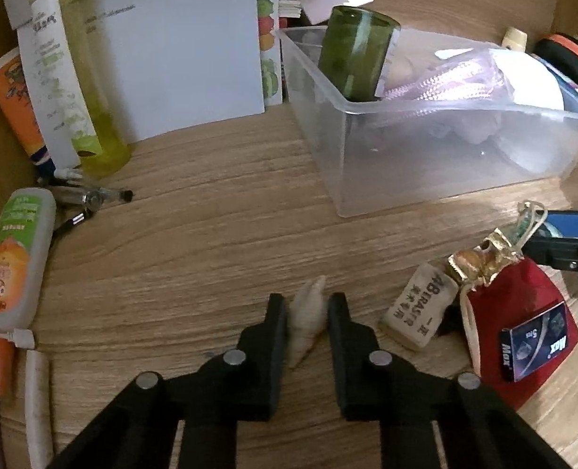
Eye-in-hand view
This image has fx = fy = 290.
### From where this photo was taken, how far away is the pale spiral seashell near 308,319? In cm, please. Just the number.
12.0

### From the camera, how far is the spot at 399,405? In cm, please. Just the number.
5.7

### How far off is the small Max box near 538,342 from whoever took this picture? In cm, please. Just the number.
9.0

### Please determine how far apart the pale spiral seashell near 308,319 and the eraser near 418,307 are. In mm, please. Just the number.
49

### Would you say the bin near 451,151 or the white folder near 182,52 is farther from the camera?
white folder

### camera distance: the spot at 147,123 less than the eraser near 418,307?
no

